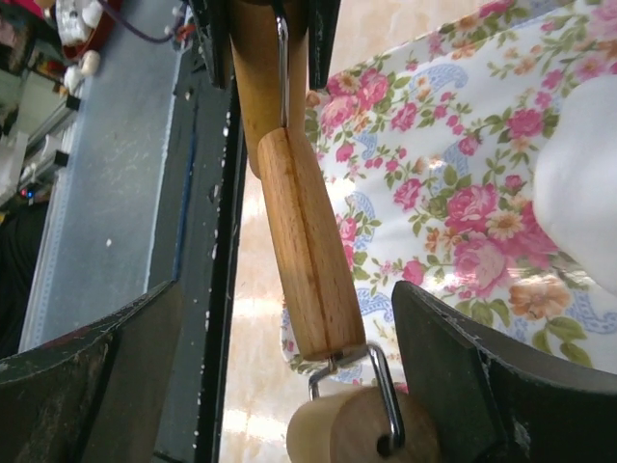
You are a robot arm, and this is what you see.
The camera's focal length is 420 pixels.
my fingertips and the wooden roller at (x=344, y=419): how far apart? 54 millimetres
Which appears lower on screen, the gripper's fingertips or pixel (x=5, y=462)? pixel (x=5, y=462)
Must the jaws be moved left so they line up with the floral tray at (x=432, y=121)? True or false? false
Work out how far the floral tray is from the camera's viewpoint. 257 millimetres
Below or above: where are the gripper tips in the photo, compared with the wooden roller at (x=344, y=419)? above
